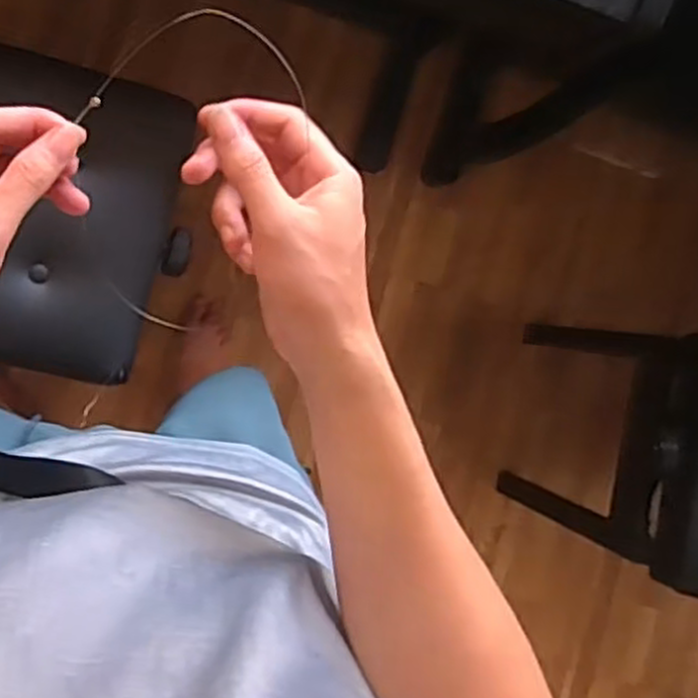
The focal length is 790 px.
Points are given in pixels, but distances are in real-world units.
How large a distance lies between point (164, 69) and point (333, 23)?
38.0cm

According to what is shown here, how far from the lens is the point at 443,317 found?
168.0 centimetres

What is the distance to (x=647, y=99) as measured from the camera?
1641mm

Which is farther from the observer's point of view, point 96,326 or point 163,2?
point 163,2

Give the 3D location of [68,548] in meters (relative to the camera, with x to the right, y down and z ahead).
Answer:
(-0.129, 0.090, 0.362)

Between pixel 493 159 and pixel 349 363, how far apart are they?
4.296 ft

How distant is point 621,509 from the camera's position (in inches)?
53.78

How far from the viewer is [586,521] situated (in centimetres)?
146.3

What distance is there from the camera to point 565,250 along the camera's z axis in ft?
5.689

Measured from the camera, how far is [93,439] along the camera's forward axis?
0.561 meters

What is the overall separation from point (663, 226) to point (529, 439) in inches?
21.20

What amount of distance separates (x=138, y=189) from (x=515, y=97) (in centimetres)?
92.1

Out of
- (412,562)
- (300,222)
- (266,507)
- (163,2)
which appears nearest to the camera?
(300,222)

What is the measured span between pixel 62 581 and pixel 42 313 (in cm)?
59.5

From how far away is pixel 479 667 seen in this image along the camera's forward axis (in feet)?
1.356

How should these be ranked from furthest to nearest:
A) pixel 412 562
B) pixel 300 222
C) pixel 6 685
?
pixel 412 562 → pixel 300 222 → pixel 6 685

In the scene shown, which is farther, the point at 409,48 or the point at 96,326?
the point at 409,48

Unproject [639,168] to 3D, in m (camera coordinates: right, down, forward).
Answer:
(0.605, -0.391, 1.756)

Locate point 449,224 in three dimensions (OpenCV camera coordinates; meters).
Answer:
(0.199, -0.259, 1.651)

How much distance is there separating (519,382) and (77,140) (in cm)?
145.8

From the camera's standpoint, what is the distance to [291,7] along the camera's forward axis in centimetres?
151.4

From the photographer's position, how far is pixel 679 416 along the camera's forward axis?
49.11 inches

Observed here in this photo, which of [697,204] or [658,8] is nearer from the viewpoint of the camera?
[658,8]
